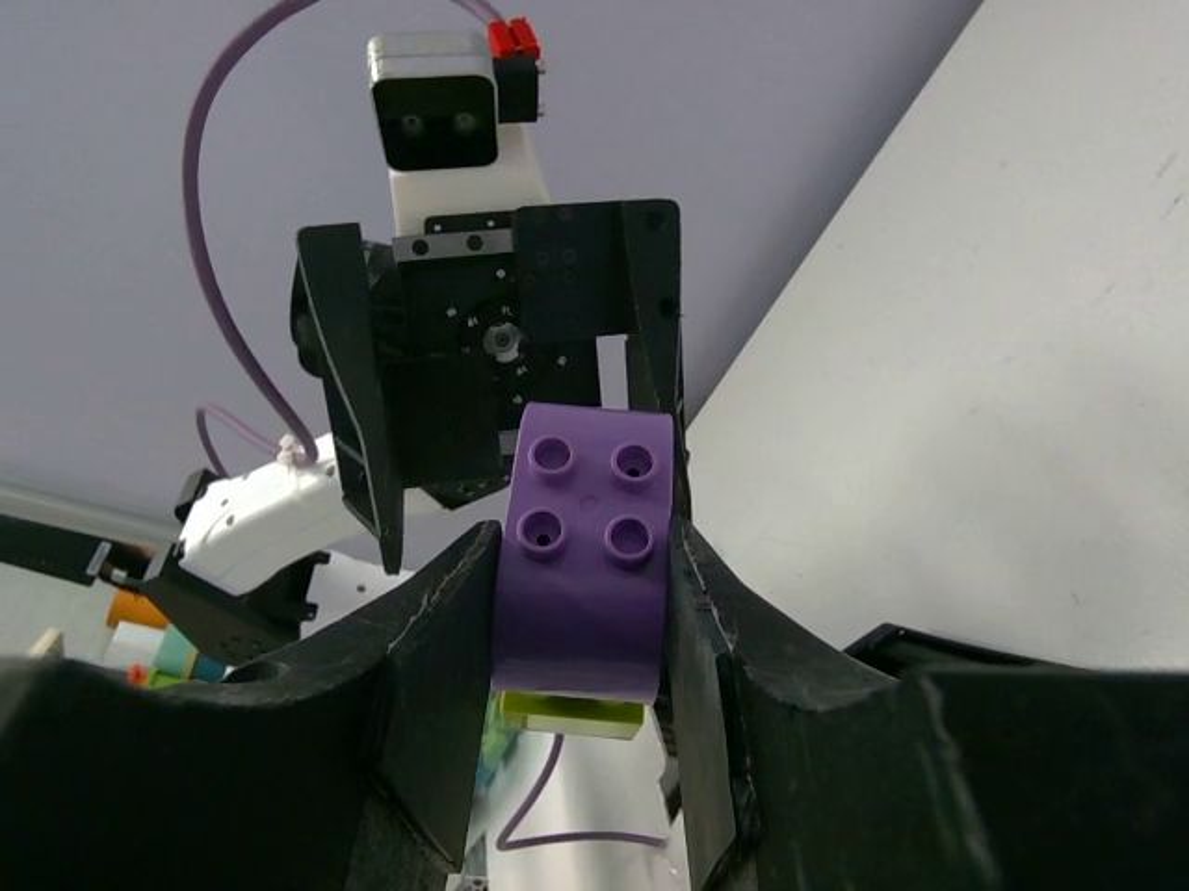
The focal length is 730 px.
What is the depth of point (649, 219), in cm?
26.3
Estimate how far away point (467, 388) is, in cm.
27.7
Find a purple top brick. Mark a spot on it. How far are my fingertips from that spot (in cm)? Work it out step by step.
Where the fingertips would meet: at (582, 532), depth ~ 14.9 cm
Purple top brick: at (586, 557), depth ~ 13.5 cm
Forward = object depth - fingertip depth = 13.5 - 14.9 = -1.4 cm
Right of the fingertips ~ 0.1 cm
Down from the fingertips ~ 0.3 cm
Straight-line distance = sqrt(forward**2 + right**2 + down**2) = sqrt((-1.4)**2 + 0.1**2 + 0.3**2) = 1.4 cm
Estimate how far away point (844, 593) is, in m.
0.535
